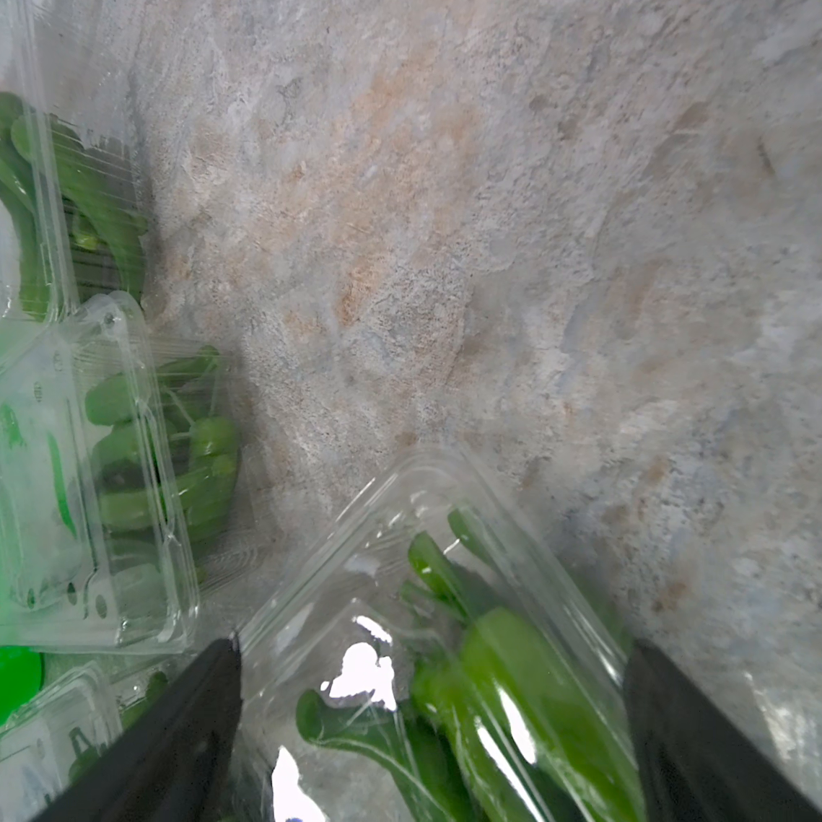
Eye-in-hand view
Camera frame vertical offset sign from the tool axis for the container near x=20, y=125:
Up
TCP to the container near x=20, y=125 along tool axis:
7.7 inches
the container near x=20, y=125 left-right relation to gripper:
Left
